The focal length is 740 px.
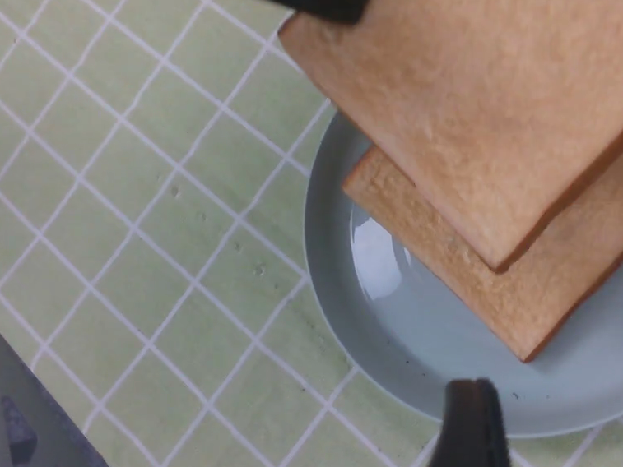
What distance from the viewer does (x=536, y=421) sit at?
294 mm

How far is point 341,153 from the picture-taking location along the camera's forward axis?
0.352 meters

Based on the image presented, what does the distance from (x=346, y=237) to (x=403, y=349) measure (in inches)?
2.32

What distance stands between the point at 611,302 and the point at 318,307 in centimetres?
12.4

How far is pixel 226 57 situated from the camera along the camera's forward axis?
403 mm

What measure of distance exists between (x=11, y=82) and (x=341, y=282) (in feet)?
0.817

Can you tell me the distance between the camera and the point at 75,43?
44.6 cm

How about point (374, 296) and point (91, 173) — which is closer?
point (374, 296)

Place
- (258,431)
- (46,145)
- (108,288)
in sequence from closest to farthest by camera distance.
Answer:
(258,431)
(108,288)
(46,145)

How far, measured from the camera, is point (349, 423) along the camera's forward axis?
33.5 centimetres

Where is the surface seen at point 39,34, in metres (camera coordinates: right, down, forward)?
(-0.158, -0.116, 0.459)

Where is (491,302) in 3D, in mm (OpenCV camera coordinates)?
(74, 28, 300)

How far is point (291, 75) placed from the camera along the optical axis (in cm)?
38.4

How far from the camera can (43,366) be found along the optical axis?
1.346ft

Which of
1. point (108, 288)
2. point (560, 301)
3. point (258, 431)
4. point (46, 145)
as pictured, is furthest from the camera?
point (46, 145)

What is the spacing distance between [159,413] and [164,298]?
0.190ft

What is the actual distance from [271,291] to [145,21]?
175mm

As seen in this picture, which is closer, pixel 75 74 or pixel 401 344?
pixel 401 344

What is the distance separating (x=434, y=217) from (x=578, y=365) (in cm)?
8.6

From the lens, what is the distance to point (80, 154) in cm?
42.9

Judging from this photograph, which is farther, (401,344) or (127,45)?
(127,45)

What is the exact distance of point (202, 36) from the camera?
0.411 metres

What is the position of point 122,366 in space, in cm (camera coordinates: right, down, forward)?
(-9.6, 6.8, 39.0)
